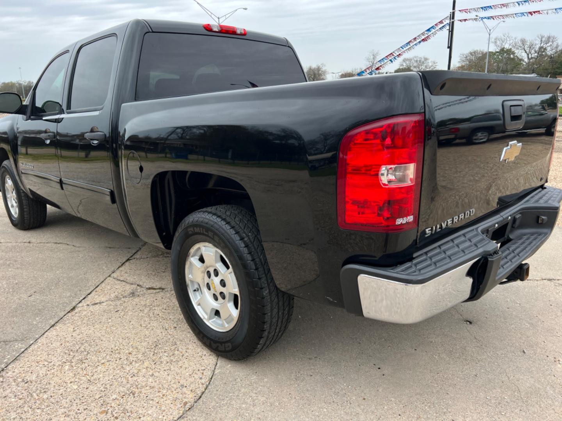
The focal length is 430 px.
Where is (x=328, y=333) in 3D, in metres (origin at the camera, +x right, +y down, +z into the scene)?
(0.30, 0.78, 2.73)

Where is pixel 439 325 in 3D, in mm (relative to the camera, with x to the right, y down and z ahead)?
(1032, 752, 2791)

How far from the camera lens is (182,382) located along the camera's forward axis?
2.23 m

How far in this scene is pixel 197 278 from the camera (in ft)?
8.16

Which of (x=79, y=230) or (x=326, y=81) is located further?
(x=79, y=230)

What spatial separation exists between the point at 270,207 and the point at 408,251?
0.64 meters

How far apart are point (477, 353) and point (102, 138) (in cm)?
274

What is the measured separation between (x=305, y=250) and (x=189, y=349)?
43.9 inches

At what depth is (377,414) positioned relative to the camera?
6.55ft

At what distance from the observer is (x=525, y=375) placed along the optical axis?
2.27 m

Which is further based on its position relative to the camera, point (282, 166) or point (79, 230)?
point (79, 230)

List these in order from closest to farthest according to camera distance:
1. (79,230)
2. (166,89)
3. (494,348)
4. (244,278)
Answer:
(244,278)
(494,348)
(166,89)
(79,230)

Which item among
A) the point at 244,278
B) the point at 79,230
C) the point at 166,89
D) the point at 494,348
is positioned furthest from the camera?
the point at 79,230

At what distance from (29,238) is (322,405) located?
3985 millimetres

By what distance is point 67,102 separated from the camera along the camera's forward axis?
363 centimetres

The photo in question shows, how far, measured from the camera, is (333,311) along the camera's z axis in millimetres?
3018

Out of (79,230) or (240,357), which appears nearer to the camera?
(240,357)

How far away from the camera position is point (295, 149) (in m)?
1.81

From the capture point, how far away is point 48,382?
2238 mm

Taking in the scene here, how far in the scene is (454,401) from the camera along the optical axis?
2082 mm

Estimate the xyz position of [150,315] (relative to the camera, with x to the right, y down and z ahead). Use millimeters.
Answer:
(-891, 723, 2932)

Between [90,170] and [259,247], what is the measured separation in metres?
1.73

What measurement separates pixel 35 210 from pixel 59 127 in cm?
174
